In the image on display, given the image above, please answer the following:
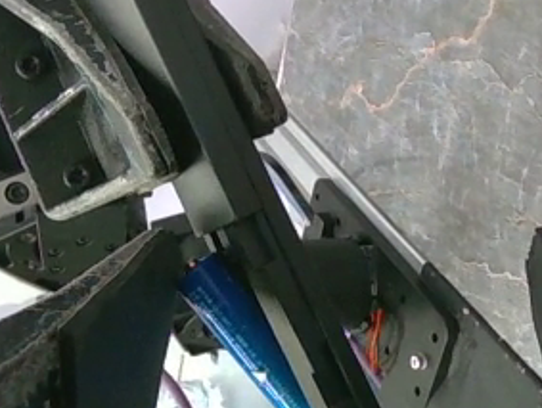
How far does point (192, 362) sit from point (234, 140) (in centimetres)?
81.2

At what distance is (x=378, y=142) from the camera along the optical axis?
1.712ft

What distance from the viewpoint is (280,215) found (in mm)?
134

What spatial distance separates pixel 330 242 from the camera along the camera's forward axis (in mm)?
511

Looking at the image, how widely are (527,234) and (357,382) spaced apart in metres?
0.27

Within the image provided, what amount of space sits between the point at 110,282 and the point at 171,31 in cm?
4.5

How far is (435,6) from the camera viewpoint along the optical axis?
457 millimetres

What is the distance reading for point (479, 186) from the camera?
0.42 meters

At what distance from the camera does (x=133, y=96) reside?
133mm

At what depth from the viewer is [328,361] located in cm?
13.4

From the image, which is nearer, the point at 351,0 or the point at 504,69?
the point at 504,69

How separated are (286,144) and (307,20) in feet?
0.36

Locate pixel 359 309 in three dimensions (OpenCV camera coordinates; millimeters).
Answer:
(58, 68, 491)

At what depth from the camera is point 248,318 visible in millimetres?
149

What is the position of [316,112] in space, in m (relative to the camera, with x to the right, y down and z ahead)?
(0.039, -0.076, 0.615)

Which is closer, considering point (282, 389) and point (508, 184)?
point (282, 389)

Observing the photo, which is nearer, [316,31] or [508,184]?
[508,184]

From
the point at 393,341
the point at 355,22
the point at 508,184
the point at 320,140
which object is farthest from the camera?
the point at 320,140

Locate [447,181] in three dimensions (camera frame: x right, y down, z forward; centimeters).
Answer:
(10.7, -1.4, 44.8)

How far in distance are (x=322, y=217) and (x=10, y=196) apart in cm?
38.5

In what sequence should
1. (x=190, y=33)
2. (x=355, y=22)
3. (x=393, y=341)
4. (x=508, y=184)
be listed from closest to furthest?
(x=190, y=33)
(x=508, y=184)
(x=393, y=341)
(x=355, y=22)

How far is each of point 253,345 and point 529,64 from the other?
0.28 metres

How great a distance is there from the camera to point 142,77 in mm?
141
